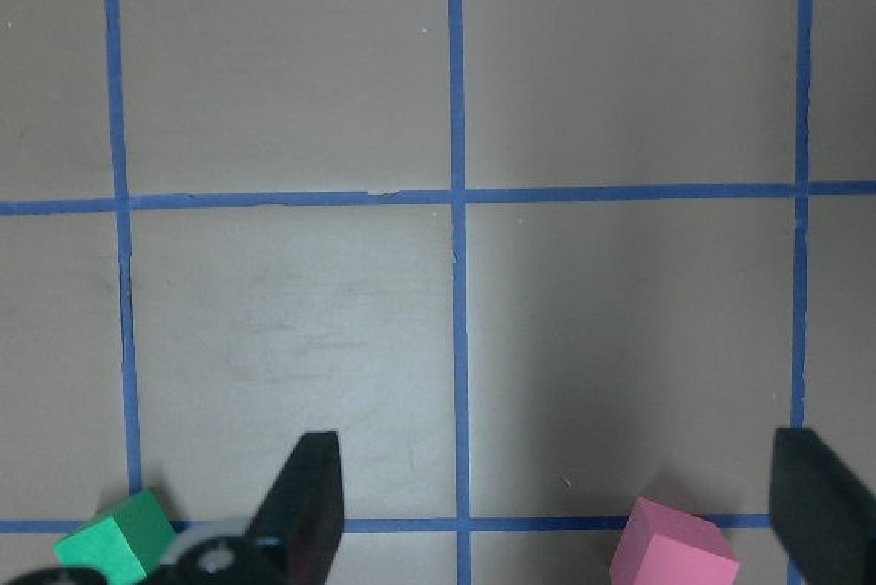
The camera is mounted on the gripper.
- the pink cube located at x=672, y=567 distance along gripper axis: 266 millimetres
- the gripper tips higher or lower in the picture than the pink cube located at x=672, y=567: higher
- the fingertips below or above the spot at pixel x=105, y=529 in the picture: above
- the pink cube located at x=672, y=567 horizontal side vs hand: right
